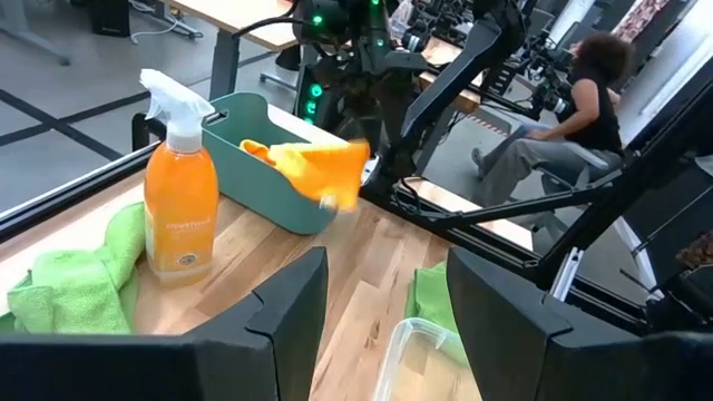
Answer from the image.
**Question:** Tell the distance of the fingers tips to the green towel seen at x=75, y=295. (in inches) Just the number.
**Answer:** 16.5

